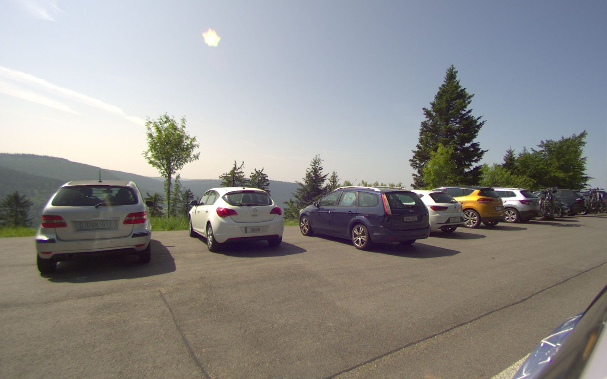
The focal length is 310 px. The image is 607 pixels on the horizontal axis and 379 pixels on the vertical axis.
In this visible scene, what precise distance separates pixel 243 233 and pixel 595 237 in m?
10.8

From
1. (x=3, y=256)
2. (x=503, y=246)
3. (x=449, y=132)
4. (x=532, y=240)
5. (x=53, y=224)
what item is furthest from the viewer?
(x=449, y=132)

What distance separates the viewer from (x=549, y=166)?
42136mm

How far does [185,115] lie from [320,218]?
8.46m

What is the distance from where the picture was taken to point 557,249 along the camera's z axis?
7.66 m

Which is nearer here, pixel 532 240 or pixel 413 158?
pixel 532 240

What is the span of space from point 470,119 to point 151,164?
2295 centimetres

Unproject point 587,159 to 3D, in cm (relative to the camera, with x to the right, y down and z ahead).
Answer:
(4429, -385, 4820)

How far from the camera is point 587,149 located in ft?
159

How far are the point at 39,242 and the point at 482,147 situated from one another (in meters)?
28.7

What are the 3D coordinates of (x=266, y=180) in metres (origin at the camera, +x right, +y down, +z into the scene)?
(-7.90, -1.32, 75.99)

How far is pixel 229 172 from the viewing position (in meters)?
73.0

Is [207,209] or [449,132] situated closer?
[207,209]

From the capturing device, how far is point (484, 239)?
9151 mm

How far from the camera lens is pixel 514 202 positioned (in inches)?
560

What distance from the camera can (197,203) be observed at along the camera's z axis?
9012 mm

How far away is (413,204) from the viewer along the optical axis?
783 cm

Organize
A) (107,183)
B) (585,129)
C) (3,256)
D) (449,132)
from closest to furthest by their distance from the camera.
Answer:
(107,183) → (3,256) → (449,132) → (585,129)

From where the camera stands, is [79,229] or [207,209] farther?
[207,209]

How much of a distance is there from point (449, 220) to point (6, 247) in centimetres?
1206

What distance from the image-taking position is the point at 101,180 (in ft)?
19.8

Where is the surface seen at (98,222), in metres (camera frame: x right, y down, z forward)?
(-3.52, 0.61, 5.51)

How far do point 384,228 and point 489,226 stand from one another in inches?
292
